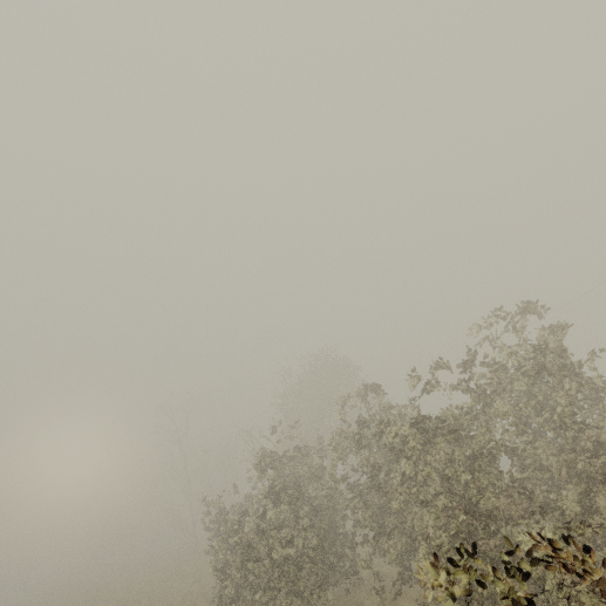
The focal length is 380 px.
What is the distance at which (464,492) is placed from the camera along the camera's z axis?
9076 mm

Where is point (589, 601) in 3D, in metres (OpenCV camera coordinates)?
(3.87, 4.11, 5.13)

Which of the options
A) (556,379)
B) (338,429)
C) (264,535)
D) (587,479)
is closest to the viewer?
(587,479)

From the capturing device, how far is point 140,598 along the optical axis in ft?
73.2

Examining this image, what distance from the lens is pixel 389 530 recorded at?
11.8 m

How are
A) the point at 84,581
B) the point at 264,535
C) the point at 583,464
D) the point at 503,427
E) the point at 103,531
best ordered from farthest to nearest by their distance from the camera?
the point at 103,531 → the point at 84,581 → the point at 264,535 → the point at 503,427 → the point at 583,464

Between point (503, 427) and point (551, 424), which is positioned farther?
point (503, 427)

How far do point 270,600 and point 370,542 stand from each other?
3.94 m

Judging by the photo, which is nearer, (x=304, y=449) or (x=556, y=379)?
(x=556, y=379)

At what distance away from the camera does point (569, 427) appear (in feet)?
29.9

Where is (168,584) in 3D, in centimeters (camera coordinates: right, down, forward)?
(-939, 1964, 2416)

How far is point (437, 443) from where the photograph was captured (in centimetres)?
953

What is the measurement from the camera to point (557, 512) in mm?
8617

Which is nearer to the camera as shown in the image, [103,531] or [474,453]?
[474,453]

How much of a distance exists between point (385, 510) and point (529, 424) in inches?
212

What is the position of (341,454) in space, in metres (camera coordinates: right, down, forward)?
(1.32, 5.47, 13.11)
